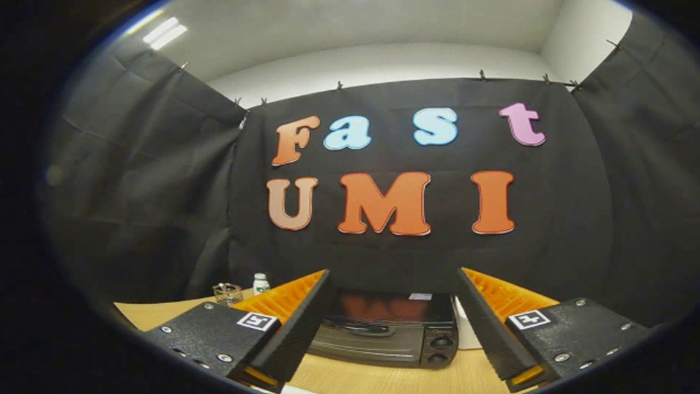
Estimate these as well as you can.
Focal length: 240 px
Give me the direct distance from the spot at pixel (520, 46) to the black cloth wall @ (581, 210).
2283mm
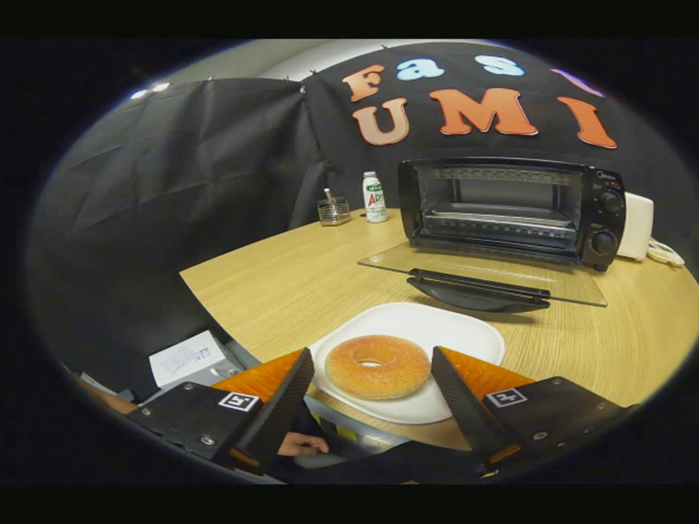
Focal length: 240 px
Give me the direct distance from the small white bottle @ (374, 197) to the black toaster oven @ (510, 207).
425mm
